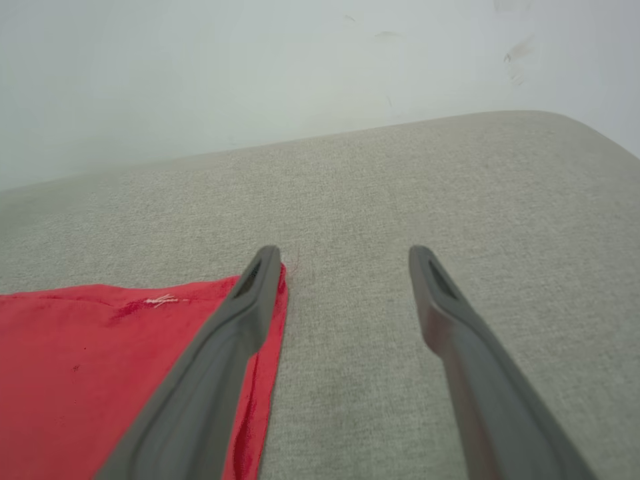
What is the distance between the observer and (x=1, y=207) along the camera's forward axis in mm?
374

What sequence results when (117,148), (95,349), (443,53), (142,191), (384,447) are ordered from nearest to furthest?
(384,447)
(95,349)
(142,191)
(443,53)
(117,148)

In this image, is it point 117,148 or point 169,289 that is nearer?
point 169,289

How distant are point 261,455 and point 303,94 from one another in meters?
0.481

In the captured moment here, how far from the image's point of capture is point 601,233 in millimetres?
203

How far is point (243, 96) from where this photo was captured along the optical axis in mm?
504

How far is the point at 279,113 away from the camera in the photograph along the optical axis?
0.522 metres

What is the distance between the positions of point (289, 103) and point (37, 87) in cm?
37.0

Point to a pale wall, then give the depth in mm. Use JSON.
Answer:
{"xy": [250, 80], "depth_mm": 490}

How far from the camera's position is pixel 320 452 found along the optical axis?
142mm

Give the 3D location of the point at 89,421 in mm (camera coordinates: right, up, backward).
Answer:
(-113, -89, -164)

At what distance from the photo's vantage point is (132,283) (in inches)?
9.08

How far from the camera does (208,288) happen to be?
206mm

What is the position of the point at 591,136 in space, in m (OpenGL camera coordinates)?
(0.280, 0.107, -0.310)

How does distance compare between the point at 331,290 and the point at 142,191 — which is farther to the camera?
the point at 142,191

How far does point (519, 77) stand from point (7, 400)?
2.196ft

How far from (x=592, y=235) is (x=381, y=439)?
0.190m

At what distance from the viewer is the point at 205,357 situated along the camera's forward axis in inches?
2.76
